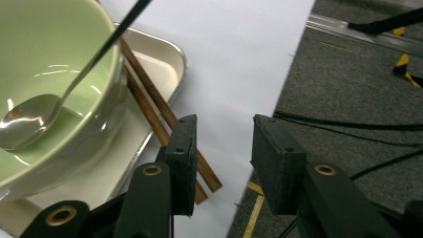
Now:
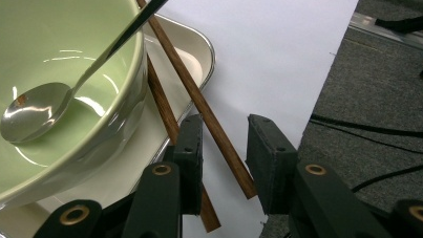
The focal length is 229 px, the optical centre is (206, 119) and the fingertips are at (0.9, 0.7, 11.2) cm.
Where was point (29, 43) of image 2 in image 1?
[21, 60]
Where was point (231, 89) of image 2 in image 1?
[204, 91]
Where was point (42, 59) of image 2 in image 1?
[33, 74]
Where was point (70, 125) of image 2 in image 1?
[60, 131]
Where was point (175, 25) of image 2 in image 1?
[150, 38]
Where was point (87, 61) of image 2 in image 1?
[74, 74]
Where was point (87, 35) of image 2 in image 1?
[73, 50]
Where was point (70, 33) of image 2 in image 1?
[58, 49]
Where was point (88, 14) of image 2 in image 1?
[73, 32]
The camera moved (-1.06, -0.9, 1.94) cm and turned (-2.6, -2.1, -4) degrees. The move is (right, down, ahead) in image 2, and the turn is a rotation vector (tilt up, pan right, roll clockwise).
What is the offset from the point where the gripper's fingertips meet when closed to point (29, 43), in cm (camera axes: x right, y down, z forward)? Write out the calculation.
Match in image 1: (21, 60)
Lens distortion: small
Without the rotation = (21, 60) rotated by (2.6, 2.1, 4) degrees = (37, 38)
Disparity in x = 37 - 29 = 8 px, too small to triangulate
Estimated depth ≈ 13.5 cm
Right of the camera = (x - centre x) × depth / focal length = (29 - 206) × 13.5 / 229 = -10.4 cm
Down from the camera = (y - centre y) × depth / focal length = (43 - 119) × 13.5 / 229 = -4.5 cm
Offset = (right, down, depth) - fingertips = (-10.4, -4.5, 13.5) - (0.9, 0.7, 11.2) = (-11.3, -5.2, 2.3) cm
Between the fingers? no
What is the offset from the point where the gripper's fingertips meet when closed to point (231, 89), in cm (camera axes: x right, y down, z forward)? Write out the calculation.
Match in image 1: (204, 91)
Lens distortion: small
Without the rotation = (204, 91) rotated by (2.6, 2.1, 4) degrees = (215, 81)
Disparity in x = 215 - 231 = -16 px
Pixels from centre = 215 - 206 = 9 px
Depth = (focal length × move right - pixels from centre × move ahead) / disparity = (229 × (-1.06) - 9 × 1.94) / (-16) = (-242.74 - 17.46) / (-16) = -260.2 / (-16) = 16.3 cm
Right of the camera = (x - centre x) × depth / focal length = (231 - 206) × 16.3 / 229 = 1.8 cm
Down from the camera = (y - centre y) × depth / focal length = (89 - 119) × 16.3 / 229 = -2.1 cm
Offset = (right, down, depth) - fingertips = (1.8, -2.1, 16.3) - (0.9, 0.7, 11.2) = (0.9, -2.8, 5.1) cm
Between the fingers? no
